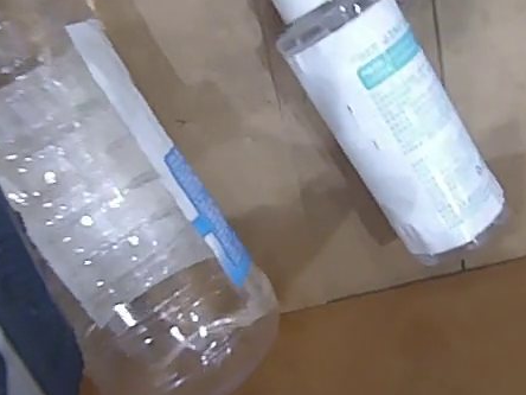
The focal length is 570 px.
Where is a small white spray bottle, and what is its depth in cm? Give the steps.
Location: (352, 51)
Edge pixels: (305, 89), (407, 24)
Apparent size = √((407 − 305)² + (89 − 24)²) = 121 px
Actual size ≈ 3.7 cm
Distance = focal length × actual size ÷ apparent size = 570 × 3.7 ÷ 121 = 17.4 cm
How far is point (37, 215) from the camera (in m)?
0.15
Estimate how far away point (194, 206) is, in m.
0.17
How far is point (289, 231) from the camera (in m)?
0.23
